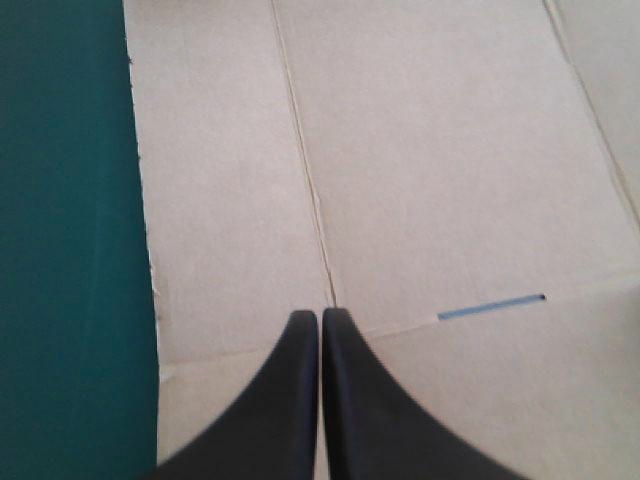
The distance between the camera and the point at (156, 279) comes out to 11.8 inches.
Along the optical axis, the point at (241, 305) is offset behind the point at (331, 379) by 7.9 inches.
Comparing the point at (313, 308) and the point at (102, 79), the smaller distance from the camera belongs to the point at (313, 308).
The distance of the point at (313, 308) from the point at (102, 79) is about 8.3 inches.
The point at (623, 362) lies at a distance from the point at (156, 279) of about 10.3 inches.
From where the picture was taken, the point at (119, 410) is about 11.3 inches away.
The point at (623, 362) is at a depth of 10.1 inches.
